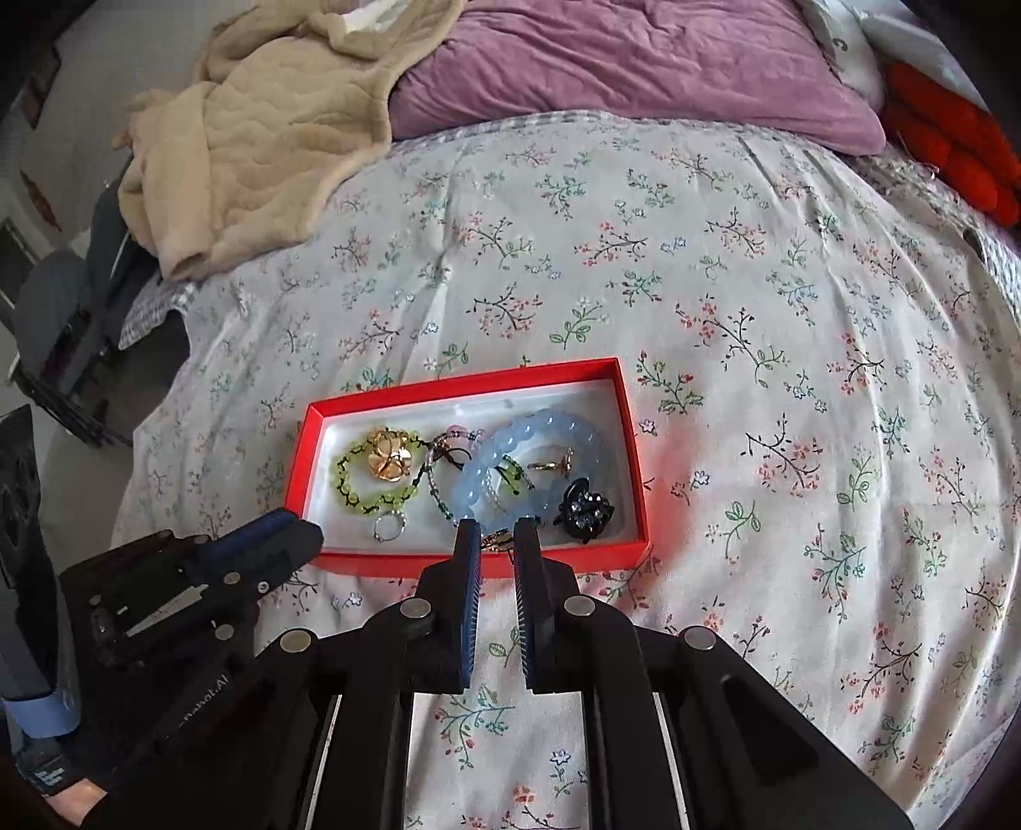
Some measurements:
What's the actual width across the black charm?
2.2 cm.
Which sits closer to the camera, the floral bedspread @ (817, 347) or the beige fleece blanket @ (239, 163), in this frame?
The floral bedspread.
